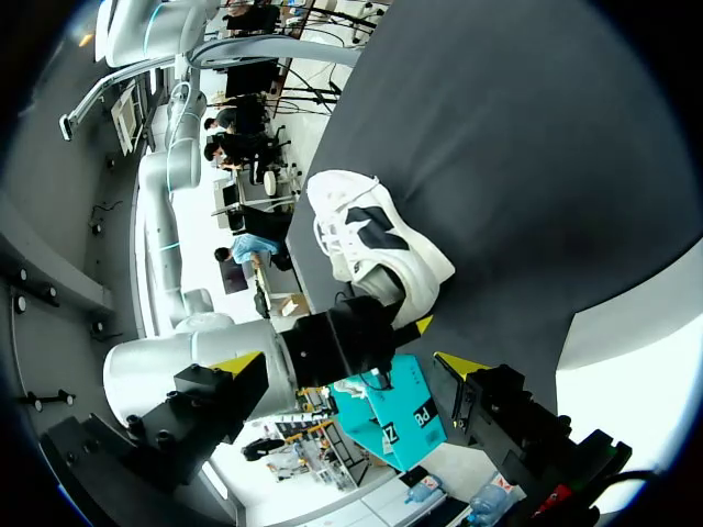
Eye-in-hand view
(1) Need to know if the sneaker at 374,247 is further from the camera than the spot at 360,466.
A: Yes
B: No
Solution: B: No
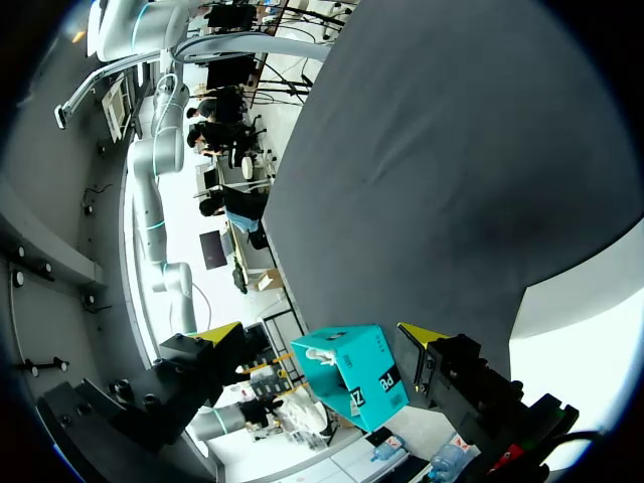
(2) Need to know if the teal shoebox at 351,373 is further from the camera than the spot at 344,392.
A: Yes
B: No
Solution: B: No
